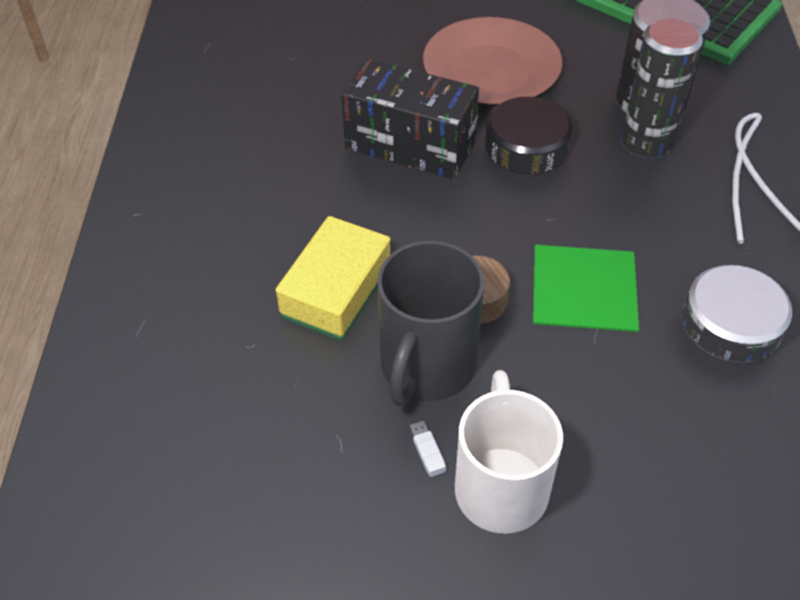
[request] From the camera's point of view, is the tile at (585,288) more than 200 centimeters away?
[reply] no
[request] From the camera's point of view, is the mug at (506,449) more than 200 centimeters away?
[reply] no
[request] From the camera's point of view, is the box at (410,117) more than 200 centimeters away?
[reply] no
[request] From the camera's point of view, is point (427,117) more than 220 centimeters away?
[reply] no
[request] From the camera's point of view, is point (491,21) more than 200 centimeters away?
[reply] no
